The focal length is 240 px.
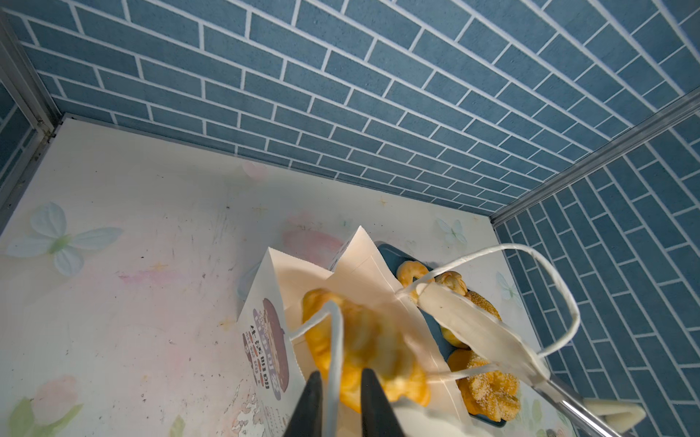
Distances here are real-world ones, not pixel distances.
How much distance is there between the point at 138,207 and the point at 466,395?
644 mm

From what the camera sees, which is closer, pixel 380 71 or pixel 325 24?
pixel 325 24

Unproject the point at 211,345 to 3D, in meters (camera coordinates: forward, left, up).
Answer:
(0.363, 0.191, -0.147)

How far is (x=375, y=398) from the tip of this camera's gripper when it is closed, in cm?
2.2

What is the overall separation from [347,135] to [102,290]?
484 mm

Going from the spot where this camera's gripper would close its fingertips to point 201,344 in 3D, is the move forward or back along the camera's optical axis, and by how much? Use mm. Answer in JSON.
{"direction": "forward", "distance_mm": 265}

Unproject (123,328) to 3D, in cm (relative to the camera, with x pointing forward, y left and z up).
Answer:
(33.1, 29.2, -11.1)

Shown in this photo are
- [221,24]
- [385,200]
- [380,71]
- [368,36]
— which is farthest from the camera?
[385,200]

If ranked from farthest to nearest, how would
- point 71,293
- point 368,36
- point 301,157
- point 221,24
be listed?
point 301,157, point 368,36, point 221,24, point 71,293

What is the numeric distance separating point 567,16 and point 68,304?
82.9 cm

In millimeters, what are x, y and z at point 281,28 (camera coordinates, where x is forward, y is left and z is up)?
(364, 88, 292)

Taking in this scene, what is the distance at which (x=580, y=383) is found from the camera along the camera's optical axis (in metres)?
0.671

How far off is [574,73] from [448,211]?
15.64 inches

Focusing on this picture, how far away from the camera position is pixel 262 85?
431 millimetres

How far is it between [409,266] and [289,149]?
37.3cm

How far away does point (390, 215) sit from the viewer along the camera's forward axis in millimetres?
662

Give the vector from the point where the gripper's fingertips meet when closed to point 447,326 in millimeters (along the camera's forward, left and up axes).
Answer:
(138, -101, -26)

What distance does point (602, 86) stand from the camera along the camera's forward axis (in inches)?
19.98

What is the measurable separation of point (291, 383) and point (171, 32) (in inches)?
18.38

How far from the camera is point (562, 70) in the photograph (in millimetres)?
469

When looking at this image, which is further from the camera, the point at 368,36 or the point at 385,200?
the point at 385,200

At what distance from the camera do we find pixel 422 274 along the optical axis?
22.64 inches

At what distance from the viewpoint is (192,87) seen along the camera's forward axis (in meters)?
0.422

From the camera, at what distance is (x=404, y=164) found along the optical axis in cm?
63.9

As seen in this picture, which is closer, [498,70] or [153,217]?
[153,217]

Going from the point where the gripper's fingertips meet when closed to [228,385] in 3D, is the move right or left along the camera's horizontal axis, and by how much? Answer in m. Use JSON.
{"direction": "left", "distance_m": 0.160}

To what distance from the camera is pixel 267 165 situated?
1.809 feet
